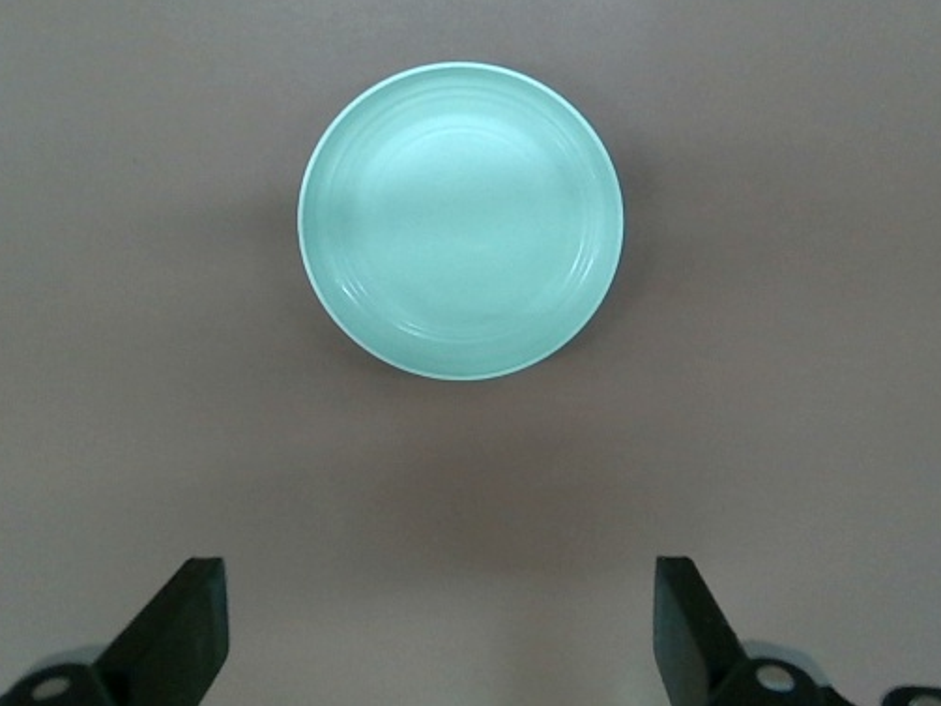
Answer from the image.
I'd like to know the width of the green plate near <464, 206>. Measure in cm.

19.7 centimeters

